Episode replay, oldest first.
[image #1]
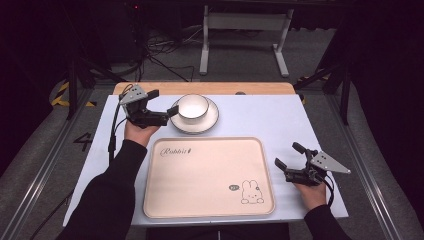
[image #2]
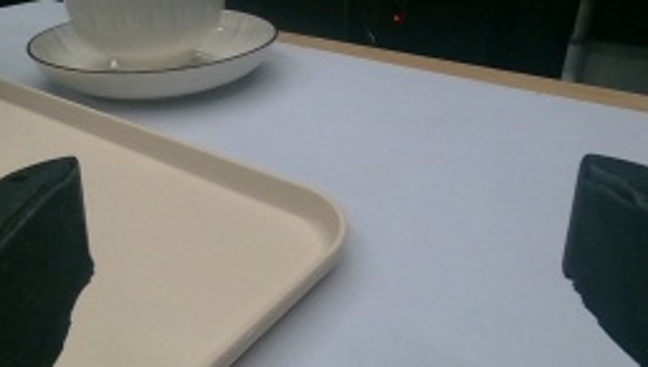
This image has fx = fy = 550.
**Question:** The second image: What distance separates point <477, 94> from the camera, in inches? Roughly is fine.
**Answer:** Approx. 15in

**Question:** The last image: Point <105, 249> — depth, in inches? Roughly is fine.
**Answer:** Approx. 9in

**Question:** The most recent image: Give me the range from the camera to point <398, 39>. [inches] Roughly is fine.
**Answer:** Approx. 57in

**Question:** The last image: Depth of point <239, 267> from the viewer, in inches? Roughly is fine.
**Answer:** Approx. 8in

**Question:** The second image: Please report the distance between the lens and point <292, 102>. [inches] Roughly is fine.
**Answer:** Approx. 14in

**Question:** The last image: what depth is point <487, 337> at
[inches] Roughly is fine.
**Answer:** Approx. 7in

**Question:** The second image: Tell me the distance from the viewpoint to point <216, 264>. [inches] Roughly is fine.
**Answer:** Approx. 8in

